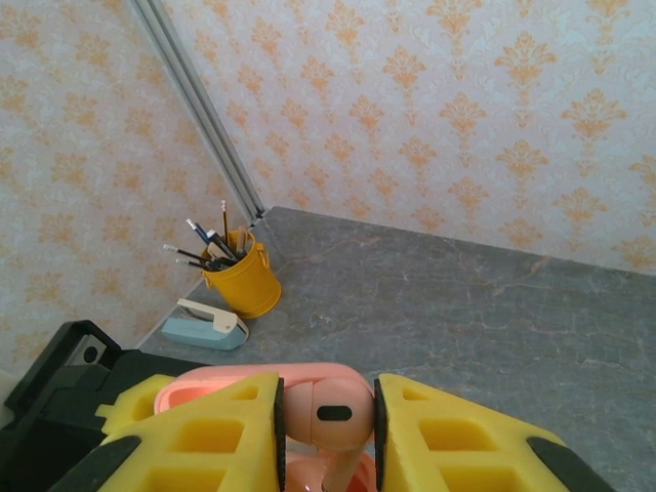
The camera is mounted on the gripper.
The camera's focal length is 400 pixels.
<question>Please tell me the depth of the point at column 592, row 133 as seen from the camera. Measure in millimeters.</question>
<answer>438 millimeters.</answer>
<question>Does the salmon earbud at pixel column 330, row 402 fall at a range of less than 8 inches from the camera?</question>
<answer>Yes.</answer>
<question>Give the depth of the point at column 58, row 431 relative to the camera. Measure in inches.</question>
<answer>4.7 inches.</answer>
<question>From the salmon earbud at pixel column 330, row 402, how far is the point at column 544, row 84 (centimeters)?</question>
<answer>46.0 centimeters.</answer>
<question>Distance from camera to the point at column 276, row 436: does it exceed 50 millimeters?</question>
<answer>Yes.</answer>
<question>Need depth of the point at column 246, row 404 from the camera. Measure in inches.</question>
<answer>2.9 inches.</answer>
